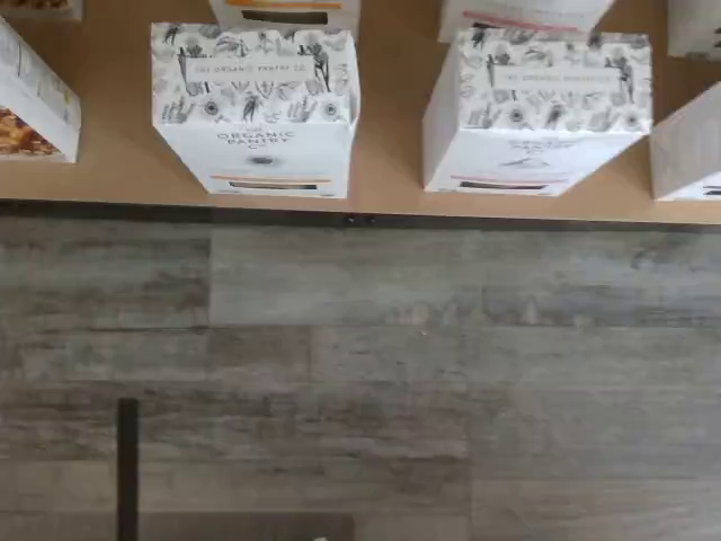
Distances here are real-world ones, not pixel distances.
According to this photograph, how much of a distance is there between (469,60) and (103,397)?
447mm

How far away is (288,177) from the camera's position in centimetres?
52.0

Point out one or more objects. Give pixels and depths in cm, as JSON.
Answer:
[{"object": "white box", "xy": [257, 107], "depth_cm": 41.0}, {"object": "reddish strip", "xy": [483, 179], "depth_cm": 53.9}, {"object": "tabletop", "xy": [394, 186], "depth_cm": 59.6}]

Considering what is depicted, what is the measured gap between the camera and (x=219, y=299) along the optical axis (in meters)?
0.650

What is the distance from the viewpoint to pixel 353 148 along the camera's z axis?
0.599m

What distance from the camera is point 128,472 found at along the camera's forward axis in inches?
24.75

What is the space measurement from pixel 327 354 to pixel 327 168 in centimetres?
21.3

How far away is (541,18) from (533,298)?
255 millimetres

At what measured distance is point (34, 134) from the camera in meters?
0.510

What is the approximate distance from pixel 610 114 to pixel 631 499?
39.2cm

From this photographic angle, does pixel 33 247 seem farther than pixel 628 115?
Yes

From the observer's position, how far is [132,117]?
591 millimetres

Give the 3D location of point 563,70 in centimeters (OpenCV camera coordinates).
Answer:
(12.0, -13.1, 42.2)

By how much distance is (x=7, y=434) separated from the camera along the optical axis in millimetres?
627

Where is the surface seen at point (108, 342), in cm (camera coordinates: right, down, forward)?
(-24.5, 5.5, 64.1)

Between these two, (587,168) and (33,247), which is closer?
(587,168)

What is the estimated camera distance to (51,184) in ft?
1.911

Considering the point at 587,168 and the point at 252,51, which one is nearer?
the point at 252,51
